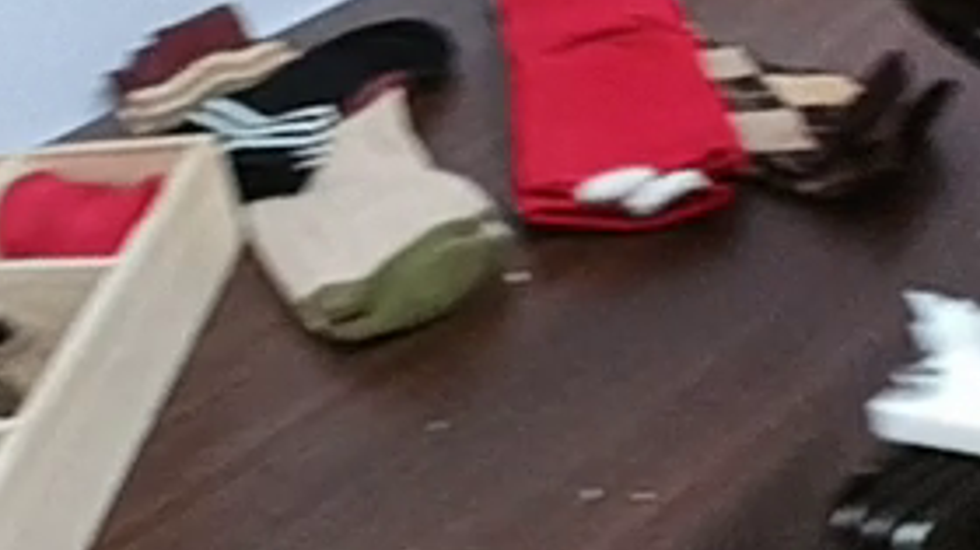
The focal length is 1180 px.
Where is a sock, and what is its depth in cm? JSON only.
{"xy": [624, 134], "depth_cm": 45.2}
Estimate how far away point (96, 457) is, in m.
0.350
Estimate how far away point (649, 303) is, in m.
0.396
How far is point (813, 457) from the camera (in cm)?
31.8
